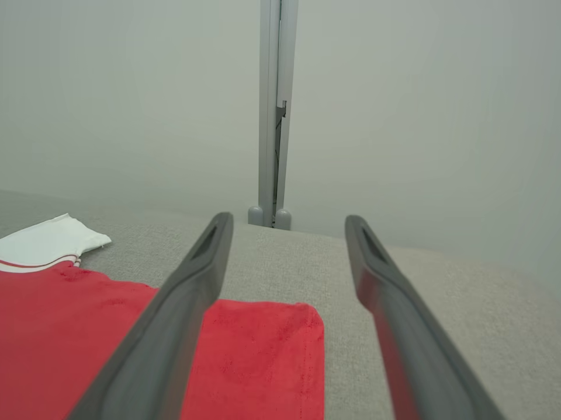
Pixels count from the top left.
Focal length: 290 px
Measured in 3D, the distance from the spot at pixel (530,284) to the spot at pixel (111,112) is 86.2 cm.
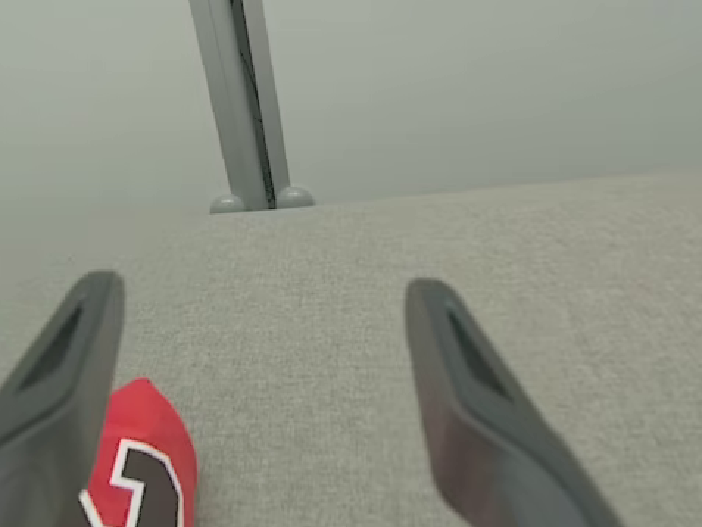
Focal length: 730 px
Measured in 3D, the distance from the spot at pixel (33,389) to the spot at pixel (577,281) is 28.7 cm.
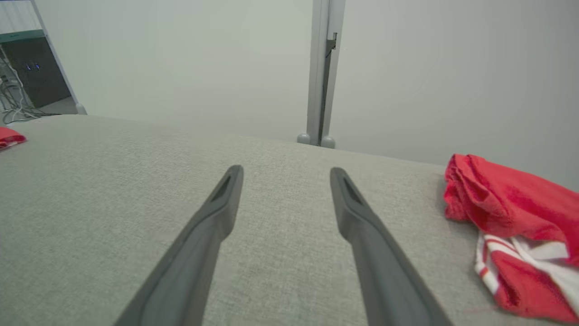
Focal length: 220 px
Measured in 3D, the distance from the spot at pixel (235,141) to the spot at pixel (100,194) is 18.0 cm.
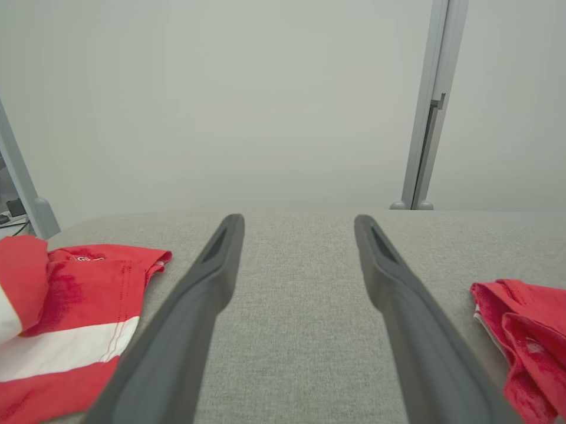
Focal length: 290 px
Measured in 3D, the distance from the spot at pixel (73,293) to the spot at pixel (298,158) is 51.6 cm.
